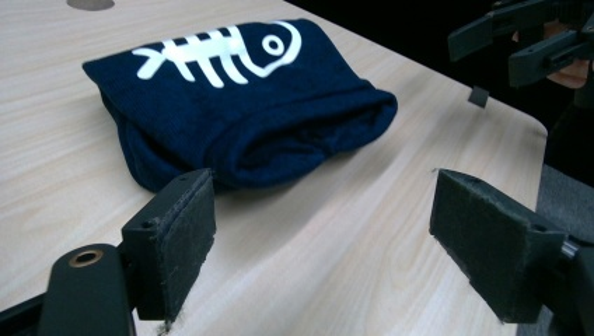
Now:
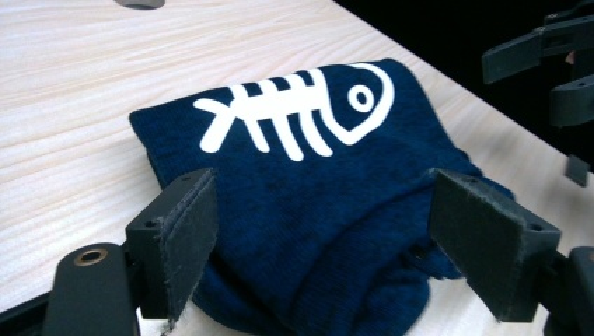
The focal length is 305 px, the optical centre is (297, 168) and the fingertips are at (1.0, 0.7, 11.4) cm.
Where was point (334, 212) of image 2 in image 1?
[240, 106]
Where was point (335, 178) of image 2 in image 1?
[247, 93]
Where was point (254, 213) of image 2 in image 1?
[178, 112]
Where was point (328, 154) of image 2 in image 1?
[245, 83]
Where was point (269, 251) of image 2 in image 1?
[189, 129]
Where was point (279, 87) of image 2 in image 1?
[201, 38]
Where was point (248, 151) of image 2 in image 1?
[177, 80]
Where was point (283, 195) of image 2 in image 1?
[204, 103]
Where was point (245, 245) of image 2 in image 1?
[170, 127]
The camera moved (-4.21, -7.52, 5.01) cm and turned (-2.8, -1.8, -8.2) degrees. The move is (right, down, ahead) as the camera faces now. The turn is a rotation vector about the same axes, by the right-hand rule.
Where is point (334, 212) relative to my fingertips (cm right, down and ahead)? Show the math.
Same point in image 1: (240, 106)
Lens distortion: small
Without the rotation = (240, 106) rotated by (2.8, 1.8, 8.2) degrees = (260, 84)
Disparity in y = 84 - 212 = -128 px
Pixels from centre = 84 - 168 = -84 px
Depth = (focal length * move down - pixels from centre * move ahead) / disparity = (305 * (-7.52) - (-84) * 5.01) / (-128) = (-2293.6 - (-420.84)) / (-128) = -1872.76 / (-128) = 14.6 cm
Right of the camera = (x - centre x) * depth / focal length = (334 - 297) * 14.6 / 305 = 1.8 cm
Down from the camera = (y - centre y) * depth / focal length = (212 - 168) * 14.6 / 305 = 2.1 cm
Offset = (right, down, depth) - fingertips = (1.8, 2.1, 14.6) - (1.0, 0.7, 11.4) = (0.8, 1.4, 3.2) cm
Between the fingers? no
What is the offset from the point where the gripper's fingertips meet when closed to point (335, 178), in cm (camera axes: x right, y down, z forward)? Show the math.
Same point in image 1: (247, 93)
Lens distortion: small
Without the rotation = (247, 93) rotated by (2.8, 1.8, 8.2) degrees = (269, 72)
Disparity in y = 72 - 178 = -106 px
Pixels from centre = 72 - 168 = -96 px
Depth = (focal length * move down - pixels from centre * move ahead) / disparity = (305 * (-7.52) - (-96) * 5.01) / (-106) = (-2293.6 - (-480.96)) / (-106) = -1812.64 / (-106) = 17.1 cm
Right of the camera = (x - centre x) * depth / focal length = (335 - 297) * 17.1 / 305 = 2.1 cm
Down from the camera = (y - centre y) * depth / focal length = (178 - 168) * 17.1 / 305 = 0.6 cm
Offset = (right, down, depth) - fingertips = (2.1, 0.6, 17.1) - (1.0, 0.7, 11.4) = (1.1, -0.1, 5.7) cm
Between the fingers? no
